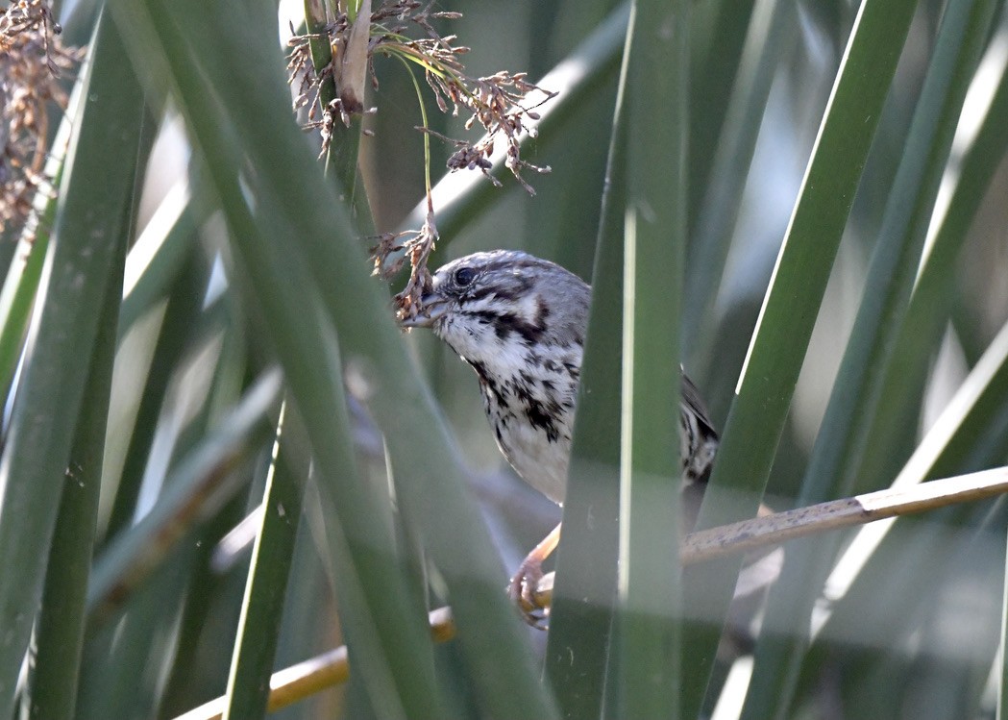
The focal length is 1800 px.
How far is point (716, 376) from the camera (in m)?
0.383
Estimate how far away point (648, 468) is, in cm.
22.6
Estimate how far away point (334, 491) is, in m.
0.215
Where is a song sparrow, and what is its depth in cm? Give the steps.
Position in the image: (535, 374)
Edge pixels: (469, 256), (686, 522)
Span in pixels = sqrt((686 - 469)^2 + (522 - 256)^2) = 343 px
Real span: about 7.3 cm
Depth = focal length * real span / span in pixels = 1800 * 7.3 / 343 = 38.3 cm
